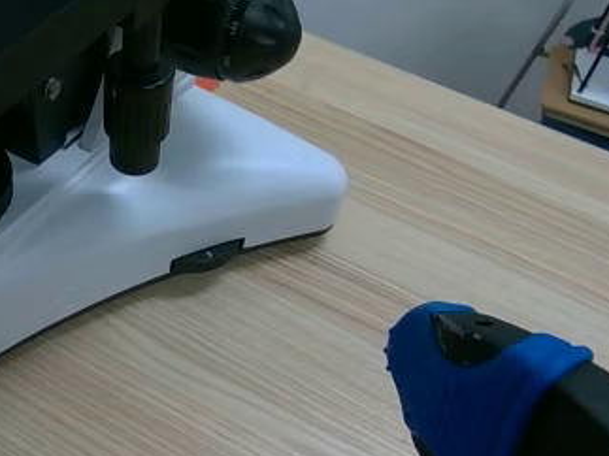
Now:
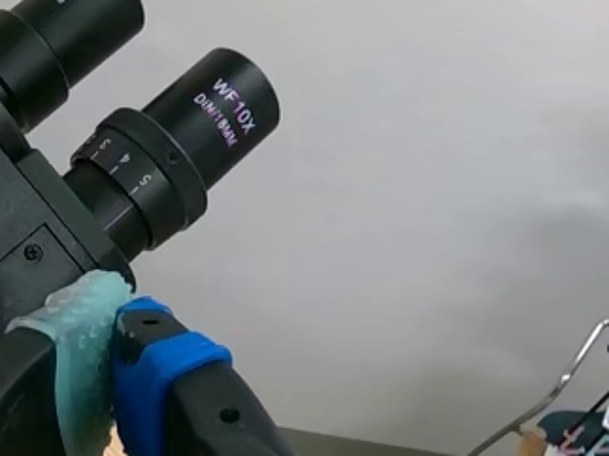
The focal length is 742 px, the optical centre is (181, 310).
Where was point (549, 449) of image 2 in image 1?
[579, 52]
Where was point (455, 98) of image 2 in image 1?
out of view
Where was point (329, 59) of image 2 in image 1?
out of view
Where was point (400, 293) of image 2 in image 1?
out of view
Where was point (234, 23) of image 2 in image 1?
out of view
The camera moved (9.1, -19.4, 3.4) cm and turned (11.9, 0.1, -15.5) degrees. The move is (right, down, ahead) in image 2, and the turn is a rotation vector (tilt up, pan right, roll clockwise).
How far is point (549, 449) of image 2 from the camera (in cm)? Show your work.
Match in image 1: (579, 52)
Lens distortion: too large to triangulate
Depth by eye ≈ 109.7 cm
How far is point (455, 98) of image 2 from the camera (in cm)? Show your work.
Match in image 1: out of view, so can't triangulate
Depth by eye ≈ 103.4 cm
